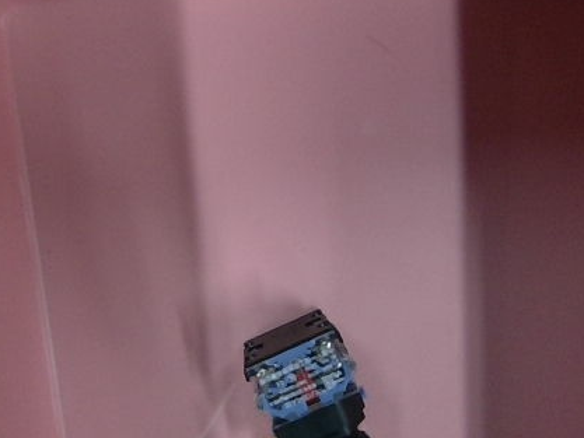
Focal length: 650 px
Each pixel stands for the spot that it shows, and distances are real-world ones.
Q1. How long would a straight line from point <306, 193> to point <457, 416> be? Reply in plain English.
A1. From point <306, 193> to point <457, 416> it is 10.9 cm.

Q2. Is distance camera to point <399, 212> smaller than 32 cm? Write 1 for yes and 0 for no.
A2. 1

Q3. In the actual world, point <320, 361> is how far from point <441, 109>? Reply in plain English.
A3. Point <320, 361> and point <441, 109> sit about 10.1 cm from each other.

Q4. What's the depth of point <80, 118> in this frame? Reply in plain English.
A4. Looking through the camera, point <80, 118> is about 22.5 cm away.

Q5. What's the camera depth reading for point <457, 416>? Reply in plain English.
A5. The photo places point <457, 416> at a depth of 25.9 cm.

Q6. Give me the depth of point <441, 109>. Reply in plain English.
A6. The estimated depth of point <441, 109> from the camera is 24.2 cm.

Q7. Tell me if point <320, 361> is beyond 10 cm from the camera. Write 1 for yes and 0 for no.
A7. 1

